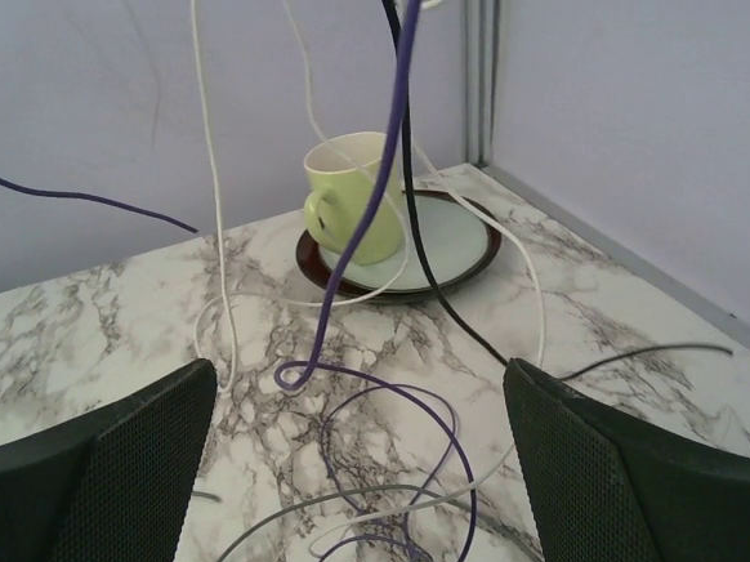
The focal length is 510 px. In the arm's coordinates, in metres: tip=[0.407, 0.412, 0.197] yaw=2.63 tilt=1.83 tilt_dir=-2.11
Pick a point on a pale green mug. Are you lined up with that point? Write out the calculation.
Pale green mug: pixel (342, 190)
Where the gripper would land, going straight down: below the image
Error right in the image ≈ -0.027 m
Error up in the image ≈ 0.293 m
Image right, in the arm's axes = (cos(yaw), sin(yaw)) = (cos(2.63), sin(2.63)) = (-0.872, 0.490)
Image up, in the arm's axes = (-sin(yaw), cos(yaw)) = (-0.490, -0.872)
Move = error right * image right + error up * image up = -0.027 * (-0.872, 0.490) + 0.293 * (-0.490, -0.872) = (-0.120, -0.269) m
Goal = tip + move = (0.407, 0.412) + (-0.120, -0.269) = (0.287, 0.143) m
Length of the move = sqrt((-0.120)^2 + (-0.269)^2) = 0.295 m
Lined up (within 0.02 m)? 0.295 >= 0.02, so no
